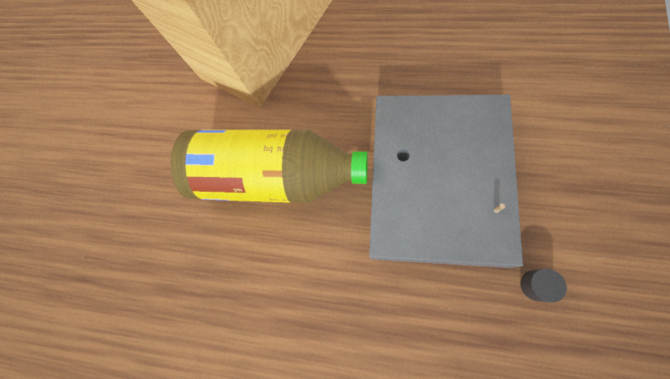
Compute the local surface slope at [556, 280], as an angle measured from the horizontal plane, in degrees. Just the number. 0
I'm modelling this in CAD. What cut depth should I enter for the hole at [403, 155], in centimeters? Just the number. 2.0
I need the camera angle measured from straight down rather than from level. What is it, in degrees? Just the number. 18
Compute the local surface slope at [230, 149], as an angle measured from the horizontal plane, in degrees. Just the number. 5
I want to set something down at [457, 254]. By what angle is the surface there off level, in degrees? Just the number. 0
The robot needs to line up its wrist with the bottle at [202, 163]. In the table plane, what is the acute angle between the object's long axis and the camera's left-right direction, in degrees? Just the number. 4
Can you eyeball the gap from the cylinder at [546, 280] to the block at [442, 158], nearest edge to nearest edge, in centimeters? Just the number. 1.2
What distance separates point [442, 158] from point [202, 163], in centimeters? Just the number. 21.8
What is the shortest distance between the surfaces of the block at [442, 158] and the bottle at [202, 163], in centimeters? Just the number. 0.6
